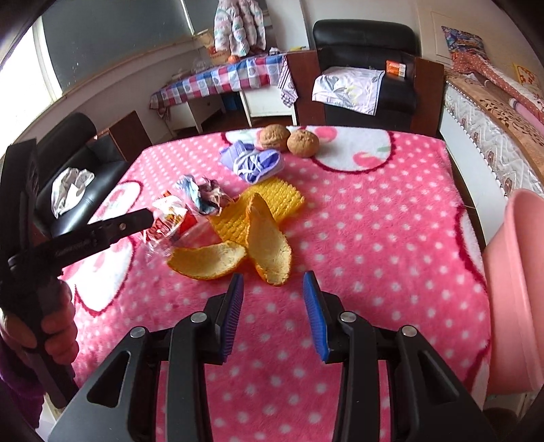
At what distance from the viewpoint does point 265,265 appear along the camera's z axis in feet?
0.478

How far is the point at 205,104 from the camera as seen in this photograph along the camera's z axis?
1.626m

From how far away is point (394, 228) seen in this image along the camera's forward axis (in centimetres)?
15.2

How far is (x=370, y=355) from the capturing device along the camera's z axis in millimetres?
54

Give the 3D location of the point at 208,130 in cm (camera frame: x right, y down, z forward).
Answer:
(-56.7, -82.0, 164.9)

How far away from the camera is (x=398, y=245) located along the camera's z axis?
0.142 m

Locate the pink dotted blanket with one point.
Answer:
[374,218]

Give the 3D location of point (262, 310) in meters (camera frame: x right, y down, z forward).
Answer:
(-0.007, 0.059, 0.137)

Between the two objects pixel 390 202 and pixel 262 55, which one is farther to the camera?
pixel 262 55

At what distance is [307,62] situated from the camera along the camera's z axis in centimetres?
90.7

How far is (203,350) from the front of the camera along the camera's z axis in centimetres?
6.2

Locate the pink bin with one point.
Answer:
[517, 289]

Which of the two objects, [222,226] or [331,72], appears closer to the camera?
[222,226]

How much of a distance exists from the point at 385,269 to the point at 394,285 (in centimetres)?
1.4

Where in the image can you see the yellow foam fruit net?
[269,201]

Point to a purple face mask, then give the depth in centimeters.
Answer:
[252, 163], 20.7 centimeters

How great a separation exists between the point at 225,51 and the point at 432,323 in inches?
71.59

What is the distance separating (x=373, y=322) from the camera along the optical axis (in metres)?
0.114

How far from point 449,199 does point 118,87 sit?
2.012 meters

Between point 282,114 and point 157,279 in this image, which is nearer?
point 157,279

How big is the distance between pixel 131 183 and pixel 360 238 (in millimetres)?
356
